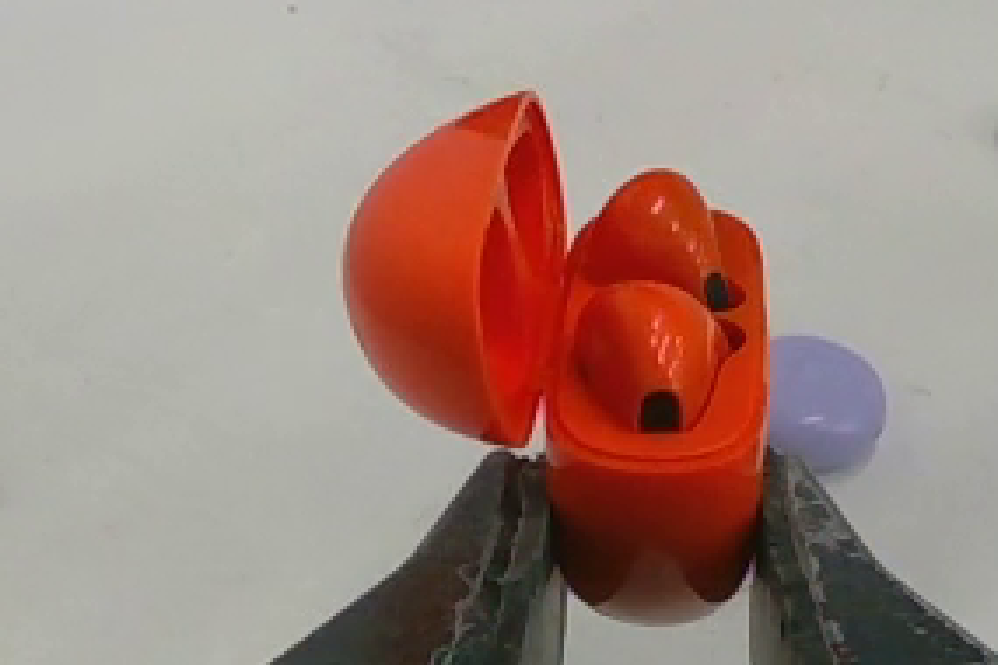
For a two-finger grasp, how wide is the red lid?
0.022 m.
If you measured straight from the red lid at (460, 229) to the red earbud at (653, 229) with a ruler, what would you get?
0.020 m.
